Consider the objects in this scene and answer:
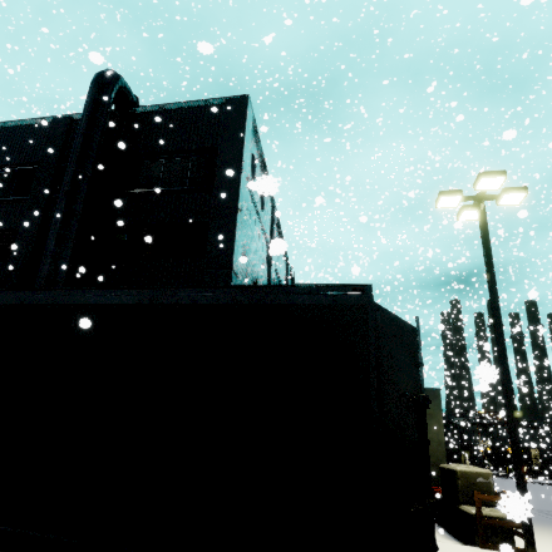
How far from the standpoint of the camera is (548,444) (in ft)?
265

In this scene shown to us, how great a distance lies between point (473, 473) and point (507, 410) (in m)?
2.48

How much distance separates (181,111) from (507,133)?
558 inches

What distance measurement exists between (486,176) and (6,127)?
65.1 feet

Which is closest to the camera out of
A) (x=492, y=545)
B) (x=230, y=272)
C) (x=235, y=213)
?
(x=492, y=545)

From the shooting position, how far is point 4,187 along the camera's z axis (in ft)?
54.5

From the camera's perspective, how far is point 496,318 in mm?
11792

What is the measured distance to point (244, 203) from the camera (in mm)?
15221

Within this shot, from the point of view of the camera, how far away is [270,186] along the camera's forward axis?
5.45 feet

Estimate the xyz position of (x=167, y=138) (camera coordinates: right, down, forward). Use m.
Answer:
(-4.56, -5.64, 16.22)

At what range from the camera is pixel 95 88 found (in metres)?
15.2

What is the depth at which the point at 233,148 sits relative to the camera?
50.2 feet

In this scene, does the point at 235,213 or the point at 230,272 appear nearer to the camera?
the point at 230,272

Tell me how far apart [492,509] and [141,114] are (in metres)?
18.5

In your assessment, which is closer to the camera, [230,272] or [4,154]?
[230,272]

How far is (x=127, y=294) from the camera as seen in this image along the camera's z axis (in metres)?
4.83

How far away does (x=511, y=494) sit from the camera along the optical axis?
1987mm

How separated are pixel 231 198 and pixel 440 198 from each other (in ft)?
22.6

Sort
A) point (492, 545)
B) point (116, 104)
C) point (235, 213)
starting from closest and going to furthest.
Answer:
point (492, 545), point (235, 213), point (116, 104)

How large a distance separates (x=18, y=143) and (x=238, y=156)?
10618mm

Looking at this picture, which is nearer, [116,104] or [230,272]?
[230,272]

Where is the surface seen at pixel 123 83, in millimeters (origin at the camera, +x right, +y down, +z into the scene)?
(-6503, -8086, 16532)

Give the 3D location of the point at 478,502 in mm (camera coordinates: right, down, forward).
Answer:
(5112, 5817, 10675)
